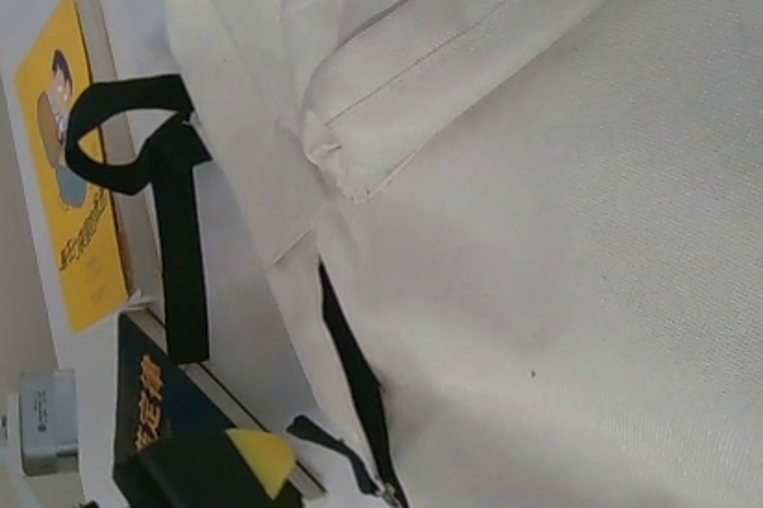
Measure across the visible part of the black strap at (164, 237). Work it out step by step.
Real size ≈ 16.3 cm
Edges: (111, 82), (206, 359)
Apparent size = √((206 − 111)² + (359 − 82)²) = 293 px
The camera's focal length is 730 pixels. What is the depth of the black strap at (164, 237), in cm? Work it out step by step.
Depth = focal length × real size ÷ apparent size = 730 × 16.3 ÷ 293 = 40.6 cm
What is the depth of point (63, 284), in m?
0.56
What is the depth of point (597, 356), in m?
0.20
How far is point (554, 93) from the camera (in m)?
0.20
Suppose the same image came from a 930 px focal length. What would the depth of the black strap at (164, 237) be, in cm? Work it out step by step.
Depth = focal length × real size ÷ apparent size = 930 × 16.3 ÷ 293 = 51.7 cm
